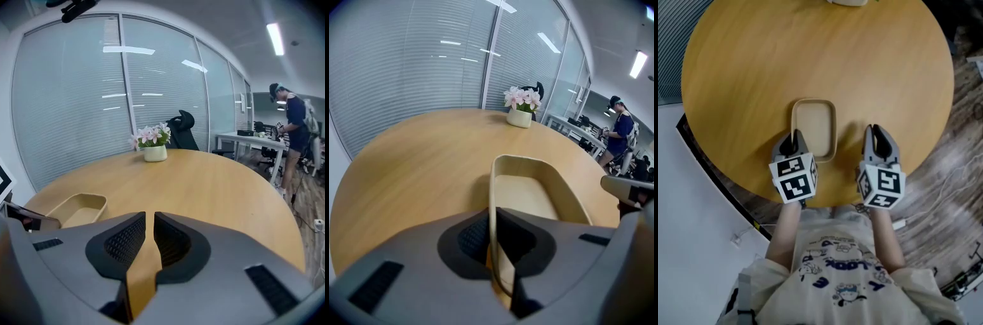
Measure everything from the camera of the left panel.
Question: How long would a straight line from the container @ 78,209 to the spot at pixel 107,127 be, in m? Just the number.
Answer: 0.715

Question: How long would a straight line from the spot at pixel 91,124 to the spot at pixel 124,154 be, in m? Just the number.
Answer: 0.374

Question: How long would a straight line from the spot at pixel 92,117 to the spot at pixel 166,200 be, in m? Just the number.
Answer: 0.825

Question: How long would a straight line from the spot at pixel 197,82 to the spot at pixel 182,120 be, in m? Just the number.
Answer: 0.801

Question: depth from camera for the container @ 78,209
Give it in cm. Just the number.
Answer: 17.3

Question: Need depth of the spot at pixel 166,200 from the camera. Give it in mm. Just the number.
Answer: 232

